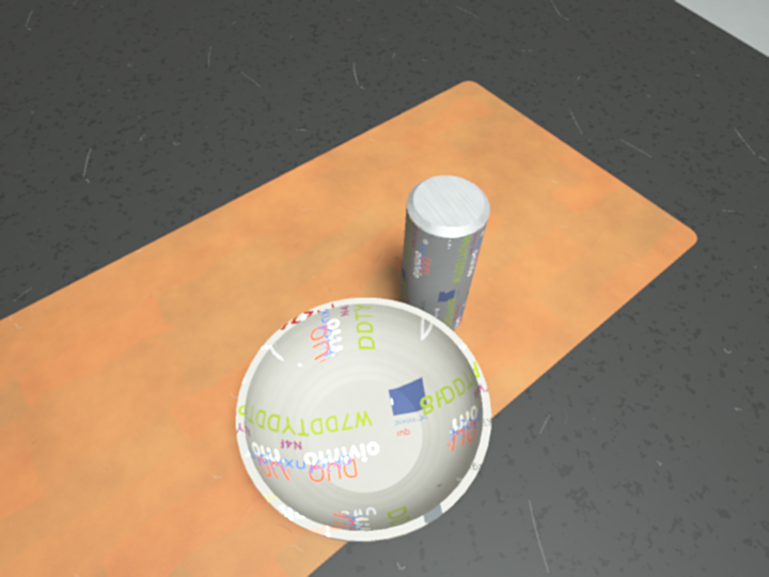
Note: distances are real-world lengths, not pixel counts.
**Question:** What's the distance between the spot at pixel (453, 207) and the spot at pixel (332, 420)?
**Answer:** 18 centimetres

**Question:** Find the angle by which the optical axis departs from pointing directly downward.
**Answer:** 35 degrees

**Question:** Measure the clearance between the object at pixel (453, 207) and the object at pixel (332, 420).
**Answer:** 1 centimetre

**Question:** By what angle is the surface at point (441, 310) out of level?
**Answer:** 90 degrees

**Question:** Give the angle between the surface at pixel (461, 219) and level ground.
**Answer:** 0 degrees

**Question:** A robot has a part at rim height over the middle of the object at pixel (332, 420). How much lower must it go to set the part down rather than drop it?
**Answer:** 5 centimetres

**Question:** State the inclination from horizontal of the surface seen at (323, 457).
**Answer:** 0 degrees

